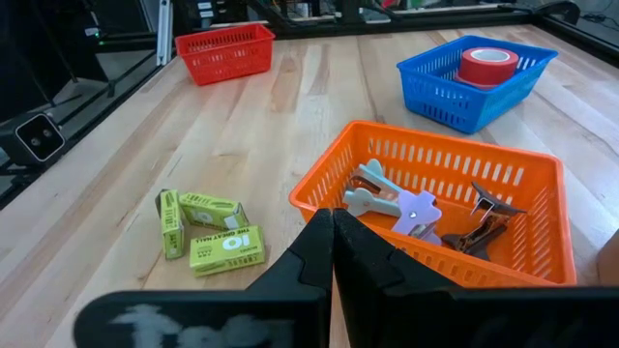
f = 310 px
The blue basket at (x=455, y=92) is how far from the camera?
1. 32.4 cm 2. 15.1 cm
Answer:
1.
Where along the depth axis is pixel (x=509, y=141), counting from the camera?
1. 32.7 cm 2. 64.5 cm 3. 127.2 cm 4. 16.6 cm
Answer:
1.
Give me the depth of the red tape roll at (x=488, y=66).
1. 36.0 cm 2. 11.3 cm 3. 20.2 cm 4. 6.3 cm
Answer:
1.
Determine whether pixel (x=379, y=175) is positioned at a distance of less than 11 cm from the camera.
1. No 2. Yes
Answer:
1.
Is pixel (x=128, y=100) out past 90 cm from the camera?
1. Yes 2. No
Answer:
2.
